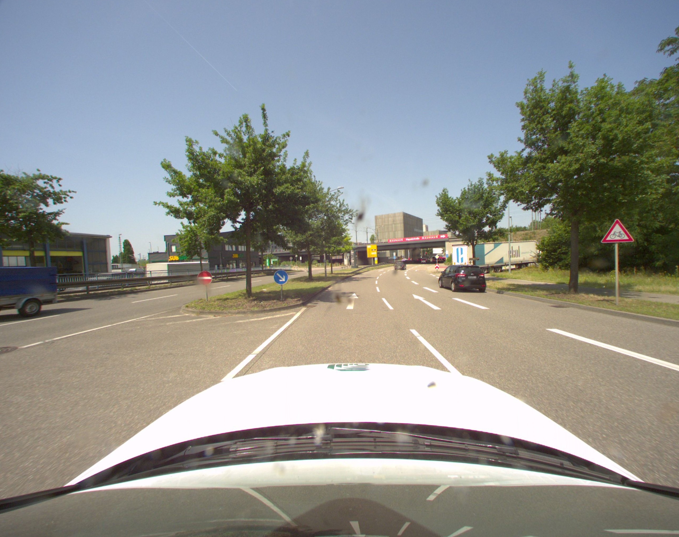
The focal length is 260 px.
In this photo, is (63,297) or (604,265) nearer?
(63,297)

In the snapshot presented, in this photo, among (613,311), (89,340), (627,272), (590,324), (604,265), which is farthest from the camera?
(604,265)

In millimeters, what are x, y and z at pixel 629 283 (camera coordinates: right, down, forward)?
(14845, 764, 12823)

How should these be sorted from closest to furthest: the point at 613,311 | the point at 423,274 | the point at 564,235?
the point at 613,311 → the point at 564,235 → the point at 423,274

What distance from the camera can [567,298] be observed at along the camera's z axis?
9912mm

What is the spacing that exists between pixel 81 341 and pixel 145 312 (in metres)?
4.12

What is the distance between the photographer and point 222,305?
942cm

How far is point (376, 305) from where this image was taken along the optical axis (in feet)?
33.2

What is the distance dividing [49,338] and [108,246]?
31.7m

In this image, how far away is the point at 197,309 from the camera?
9059 millimetres

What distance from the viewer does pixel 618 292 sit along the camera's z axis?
1090cm

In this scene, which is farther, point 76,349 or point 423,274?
point 423,274

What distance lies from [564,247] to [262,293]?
2788 cm

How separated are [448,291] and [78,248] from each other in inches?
1581

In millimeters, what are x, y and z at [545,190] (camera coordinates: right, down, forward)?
(8763, -3257, 10673)

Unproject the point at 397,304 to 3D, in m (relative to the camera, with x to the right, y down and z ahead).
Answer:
(2.31, 1.41, 10.20)

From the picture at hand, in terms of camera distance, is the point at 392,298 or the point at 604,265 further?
the point at 604,265

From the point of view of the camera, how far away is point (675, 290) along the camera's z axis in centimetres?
1016

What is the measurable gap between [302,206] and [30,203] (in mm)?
13347

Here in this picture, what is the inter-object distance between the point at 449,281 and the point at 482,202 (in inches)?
310

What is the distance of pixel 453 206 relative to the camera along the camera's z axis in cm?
1995

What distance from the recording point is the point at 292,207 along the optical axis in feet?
33.5

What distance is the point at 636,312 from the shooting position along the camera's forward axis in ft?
23.4
